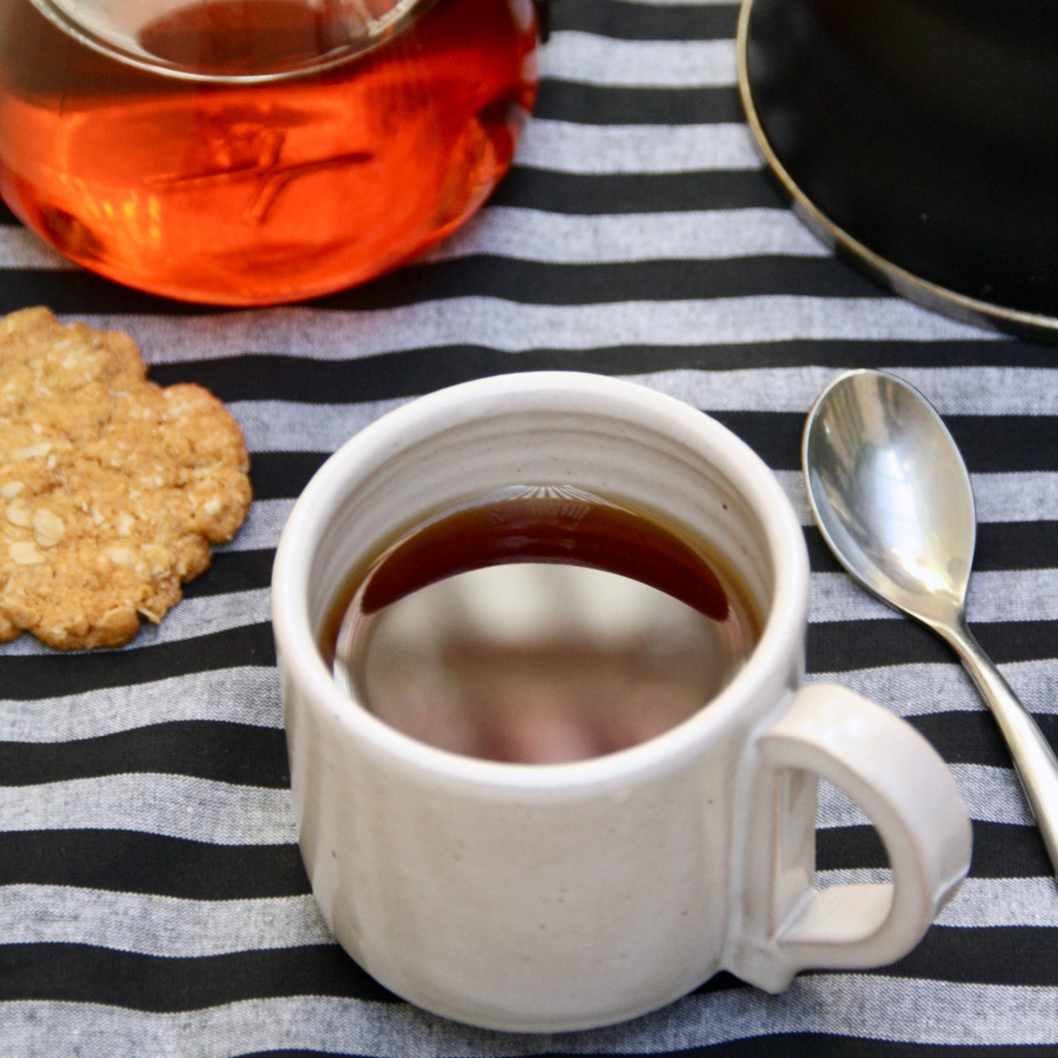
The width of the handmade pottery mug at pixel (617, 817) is 9.4 centimetres.
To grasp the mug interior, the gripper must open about 7.8 centimetres.
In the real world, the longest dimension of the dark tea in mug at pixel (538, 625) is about 7.7 centimetres.
